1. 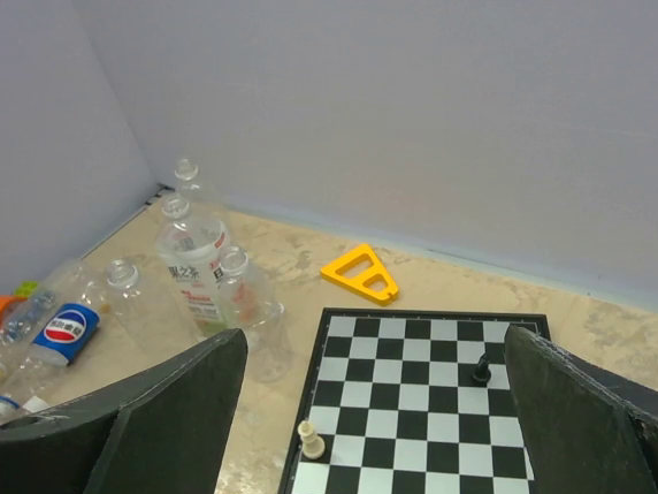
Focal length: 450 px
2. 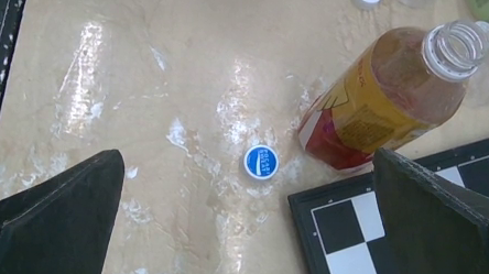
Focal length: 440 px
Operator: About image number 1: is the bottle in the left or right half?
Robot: Left
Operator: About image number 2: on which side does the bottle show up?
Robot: Right
